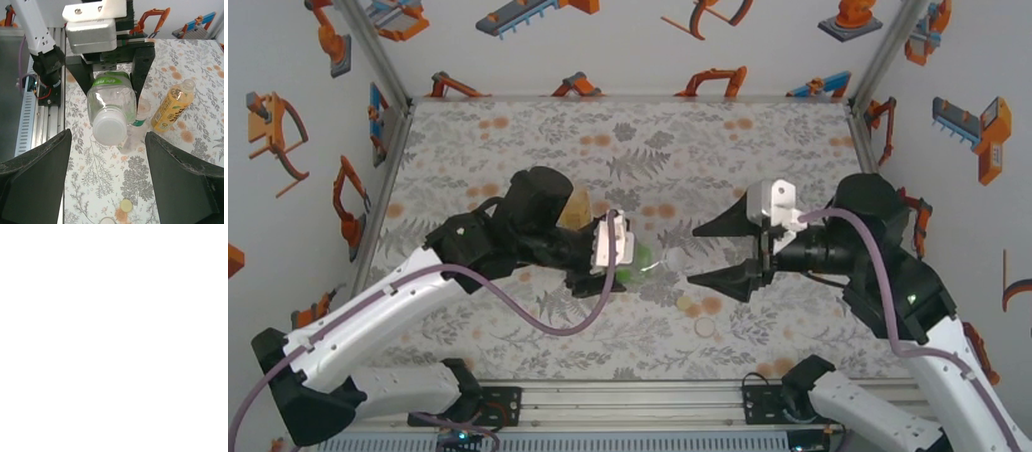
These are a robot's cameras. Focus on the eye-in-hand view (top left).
| the slim colourless bottle located at 141,122 distance from viewpoint | 16.0 in |
| sideways move to the yellow-orange bottle located at 172,109 | right 6.1 in |
| the pale yellow cap located at 125,204 separation from fingertips | 14.9 in |
| the slim colourless bottle located at 141,122 sideways correction | right 2.8 in |
